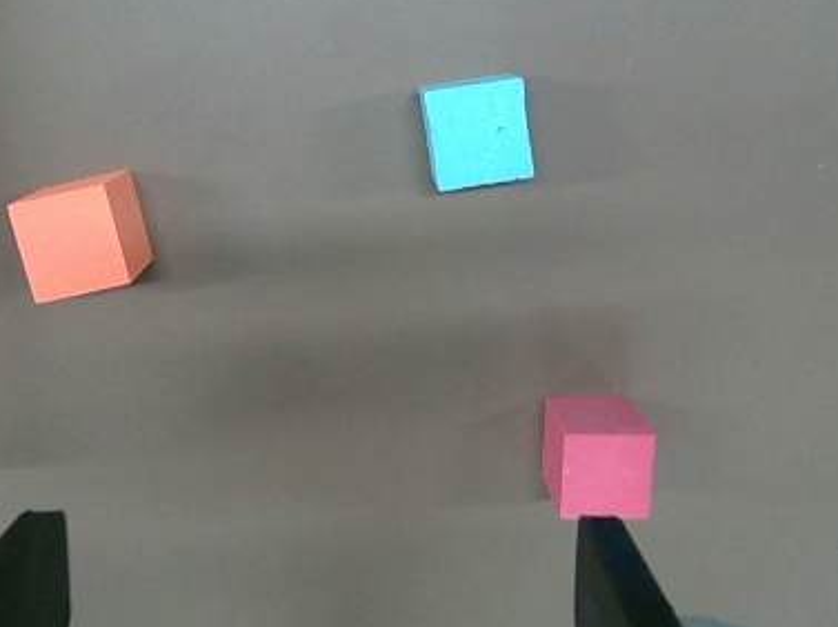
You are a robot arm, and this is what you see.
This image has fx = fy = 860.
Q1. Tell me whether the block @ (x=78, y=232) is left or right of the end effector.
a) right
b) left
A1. b) left

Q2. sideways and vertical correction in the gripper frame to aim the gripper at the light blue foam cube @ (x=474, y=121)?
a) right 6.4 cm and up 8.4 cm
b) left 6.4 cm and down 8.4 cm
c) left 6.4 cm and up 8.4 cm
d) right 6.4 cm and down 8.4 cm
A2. a) right 6.4 cm and up 8.4 cm

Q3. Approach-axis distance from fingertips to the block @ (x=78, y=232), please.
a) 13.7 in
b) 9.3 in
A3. a) 13.7 in

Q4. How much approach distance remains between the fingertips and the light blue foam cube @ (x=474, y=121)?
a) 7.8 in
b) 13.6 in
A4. b) 13.6 in

